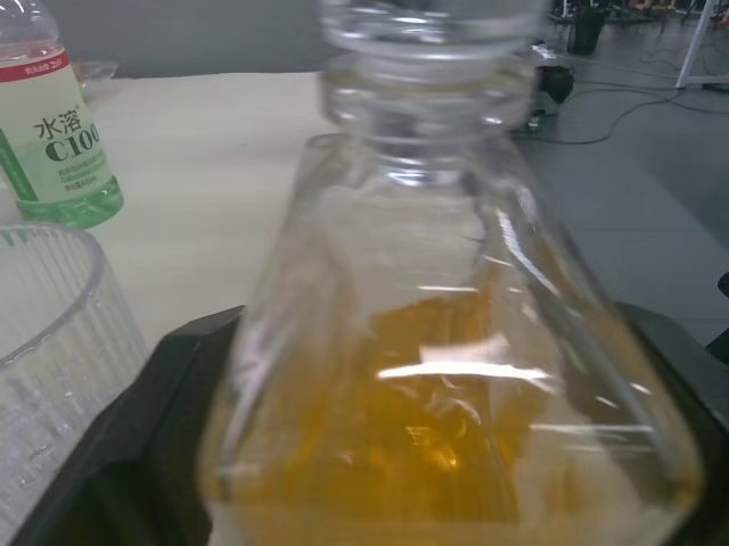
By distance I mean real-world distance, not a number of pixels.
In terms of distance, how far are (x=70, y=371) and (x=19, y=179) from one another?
23.9 centimetres

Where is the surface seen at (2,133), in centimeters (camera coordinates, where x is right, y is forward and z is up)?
(-20.8, 25.3, 8.1)

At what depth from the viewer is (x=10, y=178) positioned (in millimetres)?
270

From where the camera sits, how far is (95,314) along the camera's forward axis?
100mm

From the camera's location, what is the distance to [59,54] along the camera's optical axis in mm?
262

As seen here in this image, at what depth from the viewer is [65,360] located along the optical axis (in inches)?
3.77

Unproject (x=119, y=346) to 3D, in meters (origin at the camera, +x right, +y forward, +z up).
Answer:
(-0.061, 0.110, -0.018)

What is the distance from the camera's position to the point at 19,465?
0.097 m

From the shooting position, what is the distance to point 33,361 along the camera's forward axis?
0.090 meters

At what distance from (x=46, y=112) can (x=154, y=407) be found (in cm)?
28.3

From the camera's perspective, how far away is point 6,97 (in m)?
0.245

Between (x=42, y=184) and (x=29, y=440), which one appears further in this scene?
(x=42, y=184)

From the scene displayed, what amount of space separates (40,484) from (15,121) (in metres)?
0.236

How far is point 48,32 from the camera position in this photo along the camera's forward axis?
0.255m

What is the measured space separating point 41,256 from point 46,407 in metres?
0.052

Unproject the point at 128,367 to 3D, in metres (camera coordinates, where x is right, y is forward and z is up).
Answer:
(-0.061, 0.114, -0.024)

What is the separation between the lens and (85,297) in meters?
0.099

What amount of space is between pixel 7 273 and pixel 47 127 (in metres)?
0.180
